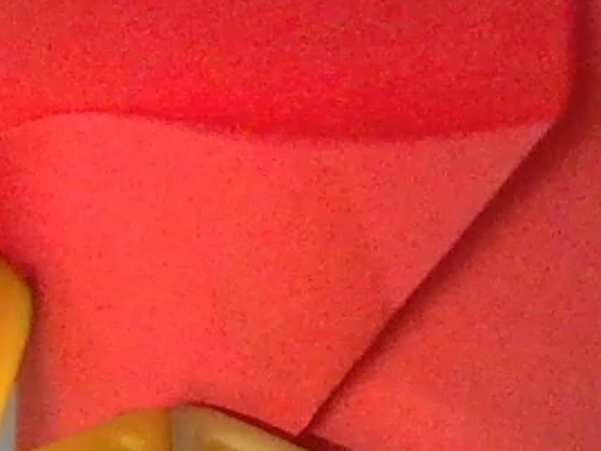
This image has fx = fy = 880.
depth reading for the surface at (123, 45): 8 centimeters.
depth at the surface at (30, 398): 12 centimeters.
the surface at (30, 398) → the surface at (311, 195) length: 7 centimeters.
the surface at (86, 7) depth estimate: 8 centimeters.
